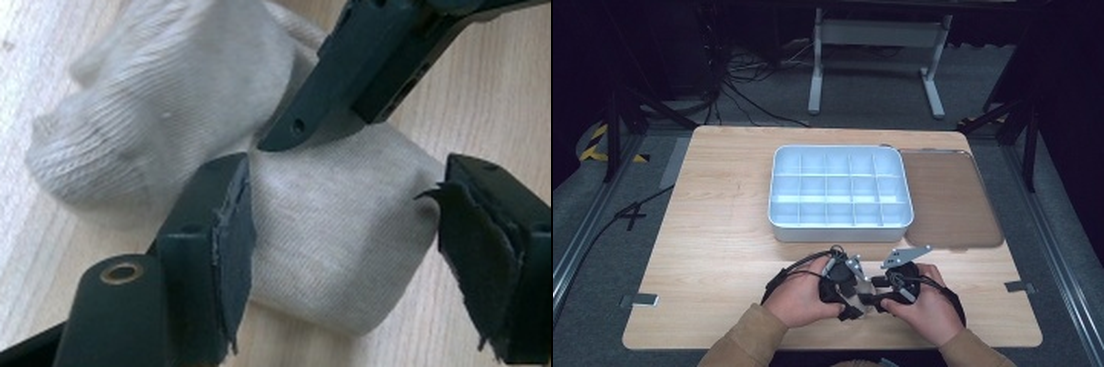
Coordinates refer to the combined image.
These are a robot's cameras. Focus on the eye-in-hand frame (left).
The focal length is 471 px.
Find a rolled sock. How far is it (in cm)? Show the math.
Pixel: (331, 233)
Opposite edges: (101, 40), (400, 295)
Span in the image = √((400 − 101)² + (295 − 40)²) = 393 px
True span ≈ 7.7 cm
Distance from the camera = focal length × true span / span in the image = 471 × 7.7 / 393 = 9.2 cm
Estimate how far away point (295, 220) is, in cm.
9.9
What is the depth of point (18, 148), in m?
0.113
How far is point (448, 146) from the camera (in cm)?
13.8
